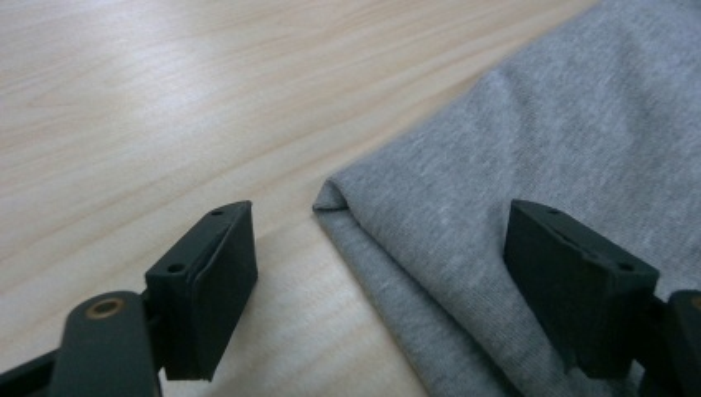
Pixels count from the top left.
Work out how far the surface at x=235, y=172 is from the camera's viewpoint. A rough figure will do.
The depth is 12 centimetres.
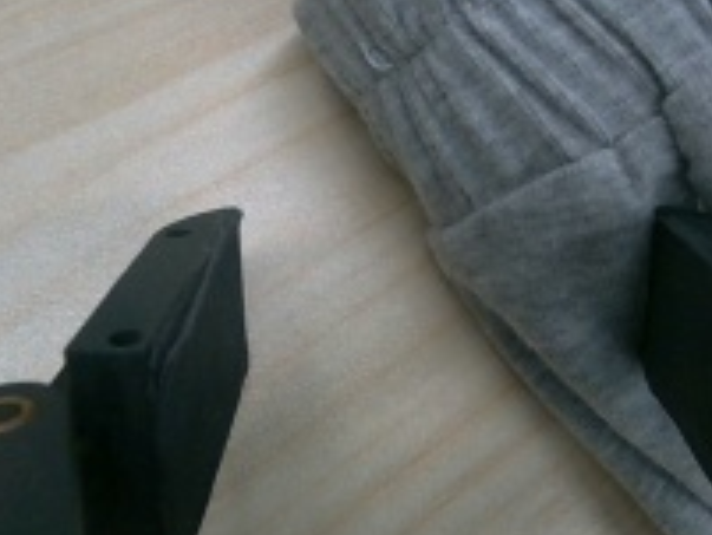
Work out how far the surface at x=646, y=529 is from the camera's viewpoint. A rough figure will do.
The depth is 13 centimetres.
